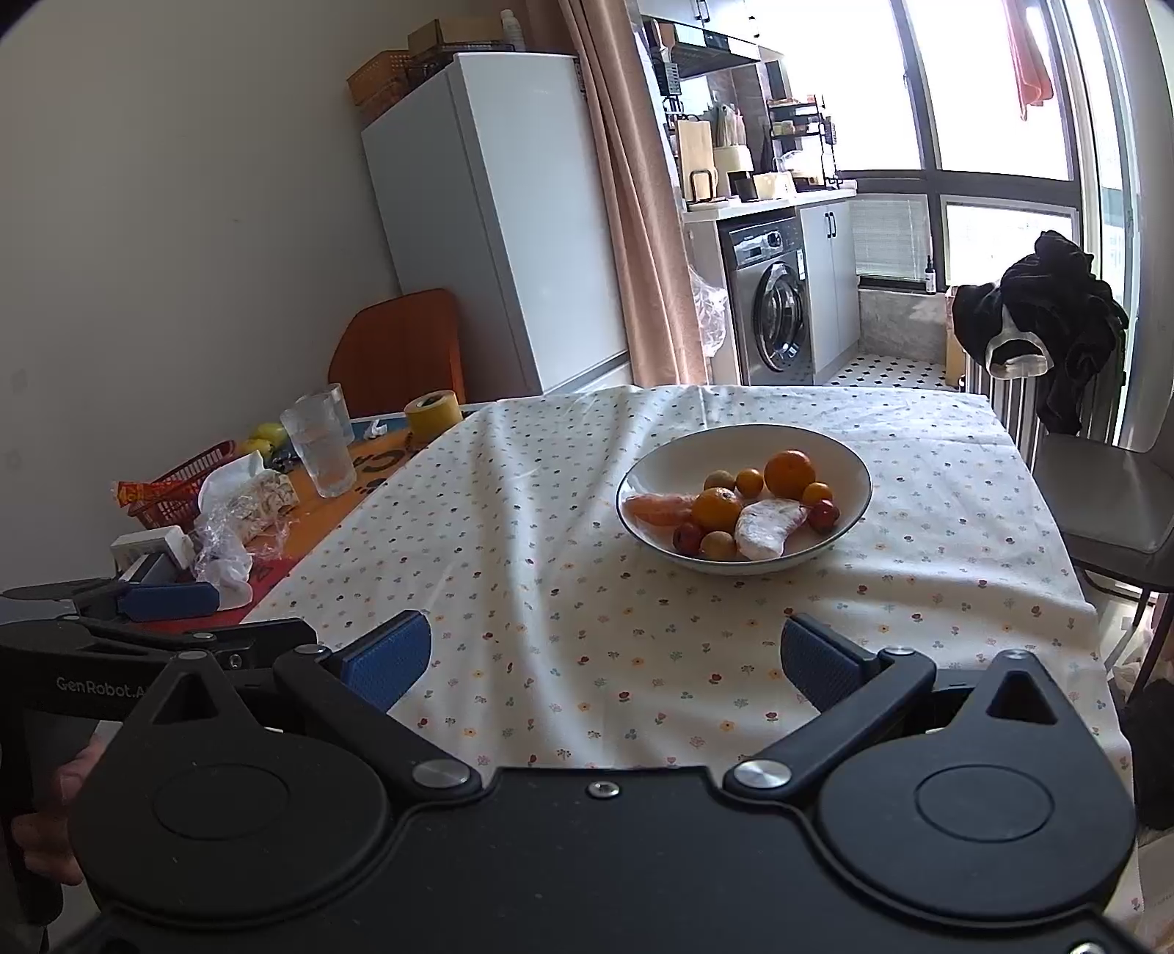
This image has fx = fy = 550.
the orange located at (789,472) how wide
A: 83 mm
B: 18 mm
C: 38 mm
C
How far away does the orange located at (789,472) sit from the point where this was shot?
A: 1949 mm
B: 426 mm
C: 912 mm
B
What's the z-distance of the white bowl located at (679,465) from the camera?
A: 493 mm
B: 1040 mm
A
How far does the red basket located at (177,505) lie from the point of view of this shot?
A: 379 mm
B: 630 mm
B
